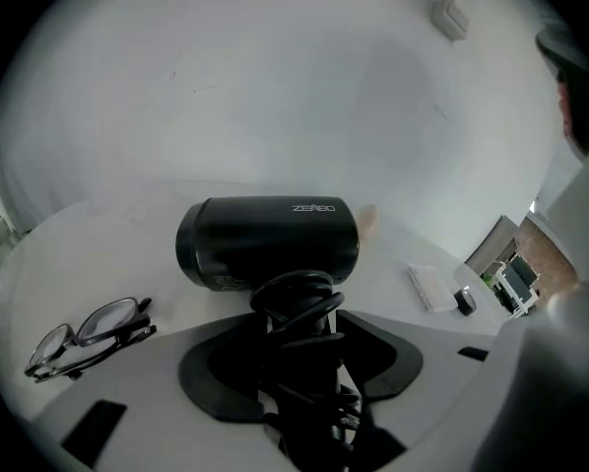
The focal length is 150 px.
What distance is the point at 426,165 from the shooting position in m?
0.280

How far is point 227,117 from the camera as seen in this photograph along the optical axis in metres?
0.244

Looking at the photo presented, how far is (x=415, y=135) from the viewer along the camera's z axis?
25.0cm

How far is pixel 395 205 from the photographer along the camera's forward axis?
1.146 feet

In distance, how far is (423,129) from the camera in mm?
240

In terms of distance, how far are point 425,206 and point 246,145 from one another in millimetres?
498

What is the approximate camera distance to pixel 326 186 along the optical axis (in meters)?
0.336

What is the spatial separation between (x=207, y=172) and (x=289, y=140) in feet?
0.683

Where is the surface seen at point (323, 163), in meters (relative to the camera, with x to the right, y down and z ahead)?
(0.063, -0.162, 0.306)

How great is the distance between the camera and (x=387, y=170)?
0.997ft

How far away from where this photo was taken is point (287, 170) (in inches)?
12.46

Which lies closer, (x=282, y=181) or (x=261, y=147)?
(x=261, y=147)

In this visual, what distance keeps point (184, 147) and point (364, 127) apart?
411mm

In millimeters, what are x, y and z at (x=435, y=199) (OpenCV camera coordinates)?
(411, -109, 323)

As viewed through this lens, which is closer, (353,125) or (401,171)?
(353,125)

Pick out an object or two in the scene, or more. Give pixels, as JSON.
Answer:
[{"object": "black hair dryer", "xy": [267, 243]}]

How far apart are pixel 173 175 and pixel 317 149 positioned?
37.2cm
